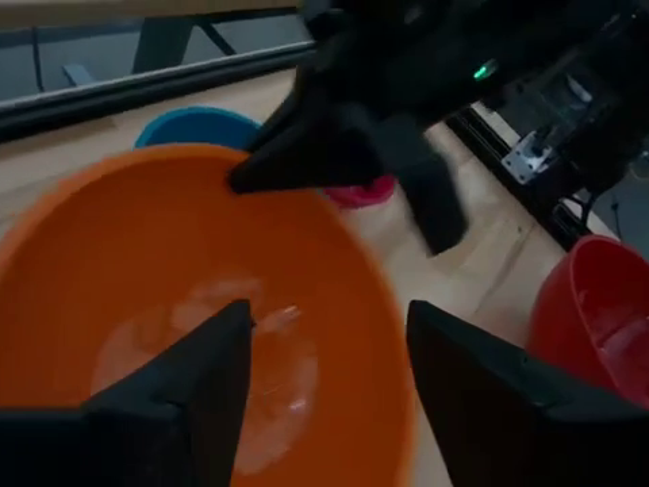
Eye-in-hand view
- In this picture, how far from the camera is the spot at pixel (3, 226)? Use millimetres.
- 304 millimetres.
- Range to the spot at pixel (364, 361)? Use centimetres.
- 25.2 centimetres.
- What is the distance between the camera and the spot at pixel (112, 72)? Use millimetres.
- 1398 millimetres.
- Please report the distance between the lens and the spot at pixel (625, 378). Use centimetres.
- 52.9 centimetres.
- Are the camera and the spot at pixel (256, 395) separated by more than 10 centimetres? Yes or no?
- Yes.
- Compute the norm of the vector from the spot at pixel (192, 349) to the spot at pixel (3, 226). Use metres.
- 0.312 metres.
